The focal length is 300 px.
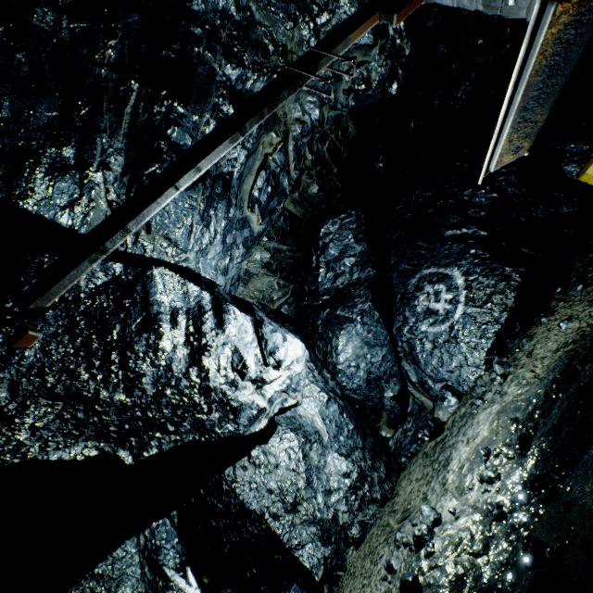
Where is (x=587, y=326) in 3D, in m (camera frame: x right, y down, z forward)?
(4.48, 0.46, 4.55)

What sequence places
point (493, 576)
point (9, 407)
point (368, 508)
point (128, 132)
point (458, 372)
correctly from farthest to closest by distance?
point (458, 372), point (368, 508), point (128, 132), point (493, 576), point (9, 407)

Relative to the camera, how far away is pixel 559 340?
16.6ft

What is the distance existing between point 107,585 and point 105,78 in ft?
22.3

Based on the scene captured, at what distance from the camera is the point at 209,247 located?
5.16 metres

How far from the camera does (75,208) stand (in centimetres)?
321

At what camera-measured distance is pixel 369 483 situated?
21.7 feet

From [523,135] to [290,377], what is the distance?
442 cm

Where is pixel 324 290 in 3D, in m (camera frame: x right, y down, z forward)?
(0.91, -0.19, 9.53)

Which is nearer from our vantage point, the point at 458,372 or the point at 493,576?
the point at 493,576

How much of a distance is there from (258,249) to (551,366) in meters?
6.26

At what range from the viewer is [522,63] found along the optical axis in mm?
1585

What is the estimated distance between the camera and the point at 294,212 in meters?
8.68

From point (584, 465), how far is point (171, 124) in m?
6.06

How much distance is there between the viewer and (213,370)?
375cm

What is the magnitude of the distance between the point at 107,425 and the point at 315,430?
5.33 m

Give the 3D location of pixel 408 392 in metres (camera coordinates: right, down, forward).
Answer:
(3.24, 2.78, 8.60)

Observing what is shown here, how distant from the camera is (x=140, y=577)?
184 inches

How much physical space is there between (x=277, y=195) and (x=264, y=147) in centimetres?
102

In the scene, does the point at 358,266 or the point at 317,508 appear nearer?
the point at 317,508

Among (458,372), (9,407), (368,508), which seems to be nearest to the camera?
(9,407)

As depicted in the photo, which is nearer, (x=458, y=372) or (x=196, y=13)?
(x=196, y=13)

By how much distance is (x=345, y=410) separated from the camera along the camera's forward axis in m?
7.68
